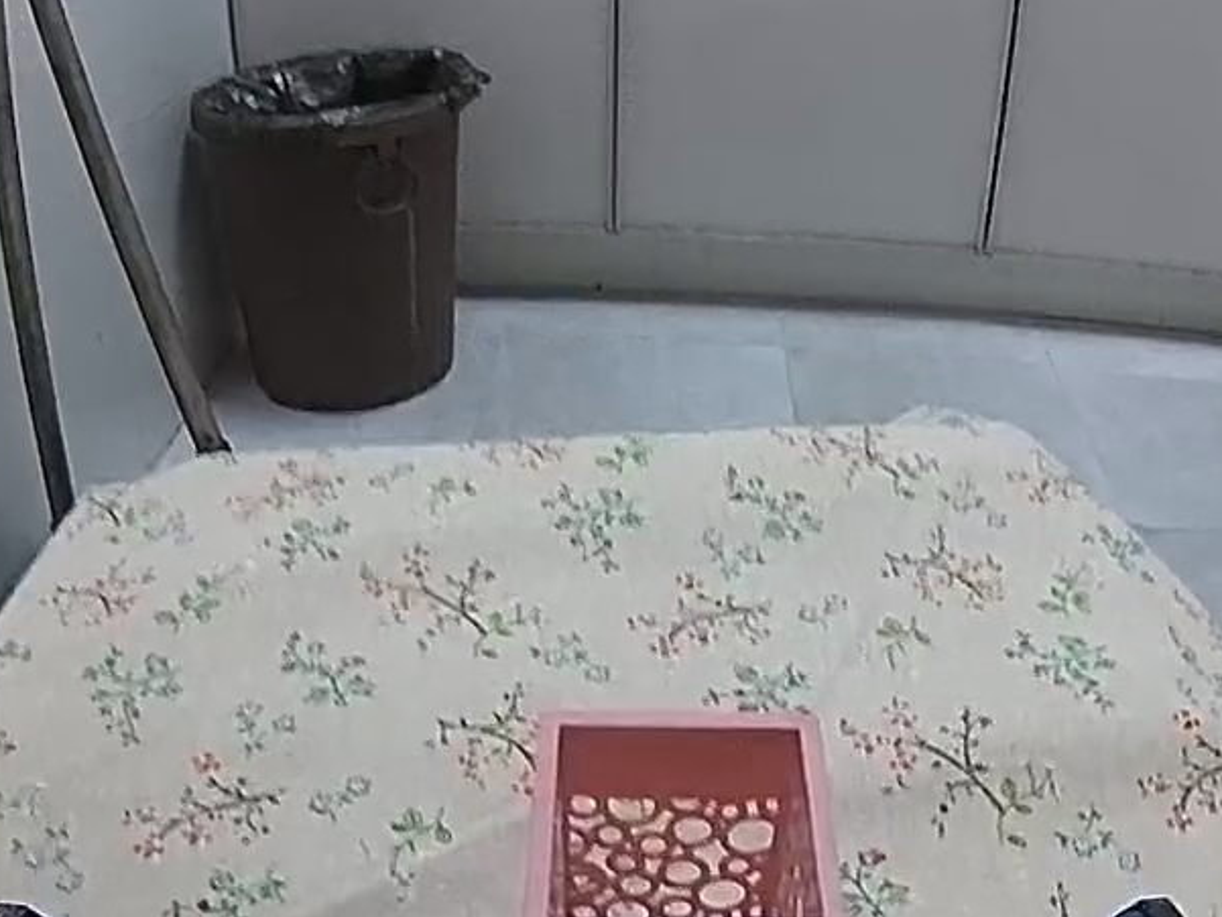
Operator: In this gripper camera view, is the dark bin at (336, 147) too wide to fit between fingers that open to 5 in? (yes/no)
Robot: Yes.
Operator: left or right: which way should the dark bin at (336, 147) move to be centred horizontally in the shot?
Robot: right
